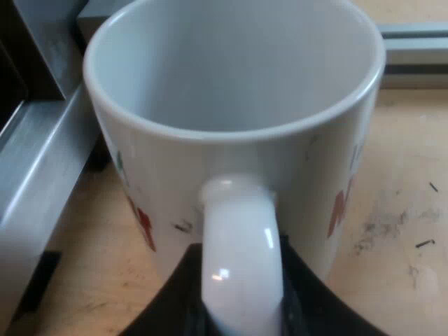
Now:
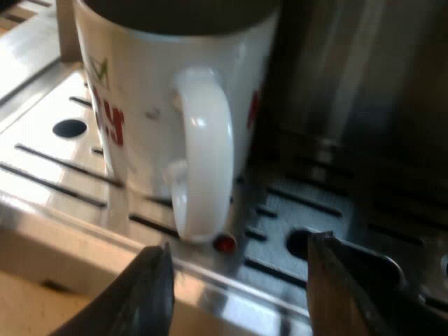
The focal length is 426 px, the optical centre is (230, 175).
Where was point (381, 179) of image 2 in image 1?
out of view
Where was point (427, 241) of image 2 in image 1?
out of view
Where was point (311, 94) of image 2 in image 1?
out of view
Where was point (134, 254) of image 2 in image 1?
out of view
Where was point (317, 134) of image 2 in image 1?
out of view
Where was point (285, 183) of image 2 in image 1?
out of view
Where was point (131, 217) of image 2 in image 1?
out of view
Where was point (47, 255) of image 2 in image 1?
out of view
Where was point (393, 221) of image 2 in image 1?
out of view
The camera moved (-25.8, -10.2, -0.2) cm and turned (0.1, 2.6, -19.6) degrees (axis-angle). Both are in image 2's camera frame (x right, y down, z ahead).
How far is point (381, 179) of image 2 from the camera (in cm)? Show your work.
Match in image 1: out of view, so can't triangulate
Depth ≈ 25.5 cm
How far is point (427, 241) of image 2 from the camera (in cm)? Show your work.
Match in image 1: out of view, so can't triangulate
Depth ≈ 22.9 cm
